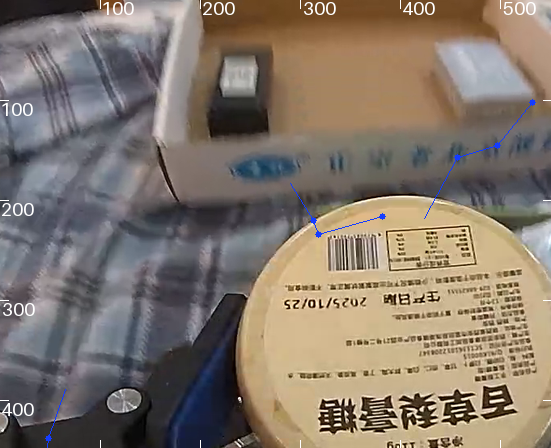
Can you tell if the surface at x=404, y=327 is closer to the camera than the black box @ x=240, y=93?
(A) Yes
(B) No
(A) Yes

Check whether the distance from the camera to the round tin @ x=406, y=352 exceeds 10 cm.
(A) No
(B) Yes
(A) No

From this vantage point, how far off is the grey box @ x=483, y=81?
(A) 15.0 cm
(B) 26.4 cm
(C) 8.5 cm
(B) 26.4 cm

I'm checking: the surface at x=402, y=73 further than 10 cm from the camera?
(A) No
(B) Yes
(B) Yes

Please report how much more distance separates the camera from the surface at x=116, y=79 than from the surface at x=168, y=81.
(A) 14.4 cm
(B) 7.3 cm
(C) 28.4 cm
(B) 7.3 cm

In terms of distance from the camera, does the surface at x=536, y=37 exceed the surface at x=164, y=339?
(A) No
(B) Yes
(B) Yes

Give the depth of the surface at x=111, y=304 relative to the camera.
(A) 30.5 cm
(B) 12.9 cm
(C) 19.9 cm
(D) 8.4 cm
(C) 19.9 cm

